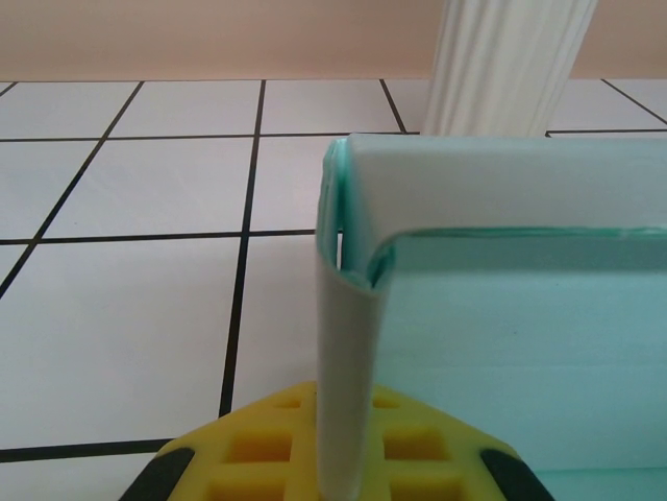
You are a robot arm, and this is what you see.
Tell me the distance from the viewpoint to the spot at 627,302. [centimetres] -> 7.9cm
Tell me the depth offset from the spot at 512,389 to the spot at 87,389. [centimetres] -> 4.4cm
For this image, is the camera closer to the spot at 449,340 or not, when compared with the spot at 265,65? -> Yes
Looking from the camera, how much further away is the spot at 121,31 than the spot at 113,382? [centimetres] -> 20.4cm
